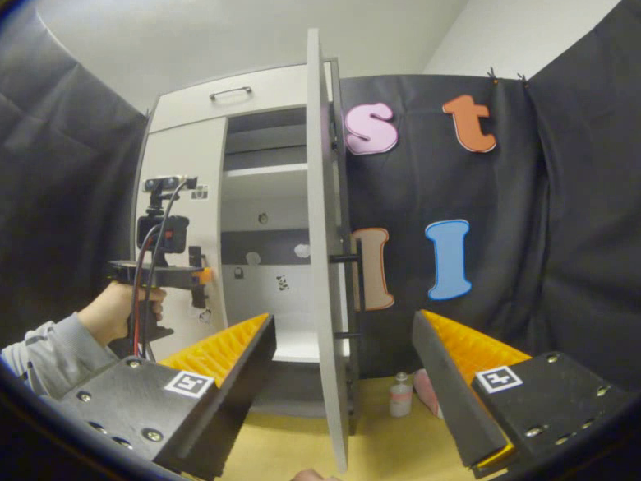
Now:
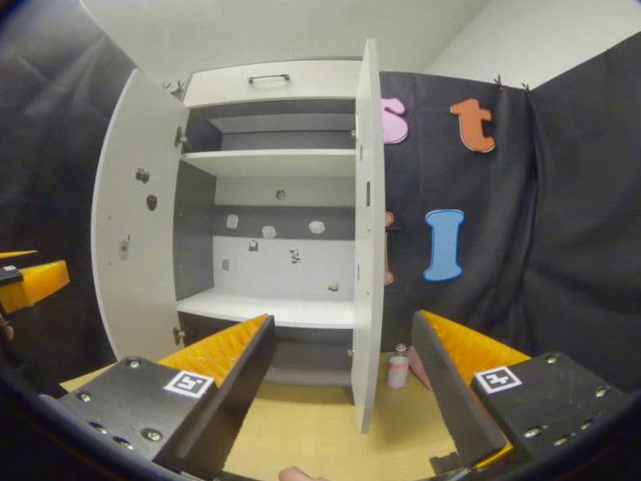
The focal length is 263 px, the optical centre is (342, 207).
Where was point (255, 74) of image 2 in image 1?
[217, 90]
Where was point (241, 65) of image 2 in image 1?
[205, 82]
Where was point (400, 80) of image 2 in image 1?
[385, 83]
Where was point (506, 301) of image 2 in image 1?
[524, 314]
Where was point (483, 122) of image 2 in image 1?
[480, 119]
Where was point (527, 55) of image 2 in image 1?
[517, 44]
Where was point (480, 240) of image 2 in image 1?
[489, 250]
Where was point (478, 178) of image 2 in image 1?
[481, 181]
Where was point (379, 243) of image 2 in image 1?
[321, 282]
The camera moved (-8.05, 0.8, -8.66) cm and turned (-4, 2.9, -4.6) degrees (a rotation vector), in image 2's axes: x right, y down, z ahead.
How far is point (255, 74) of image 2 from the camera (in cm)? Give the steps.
Match in image 1: (217, 90)
Lens distortion: too large to triangulate
Depth: about 60.3 cm
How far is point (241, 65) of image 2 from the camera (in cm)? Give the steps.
Match in image 1: (205, 82)
Lens distortion: too large to triangulate
Depth: about 60.6 cm
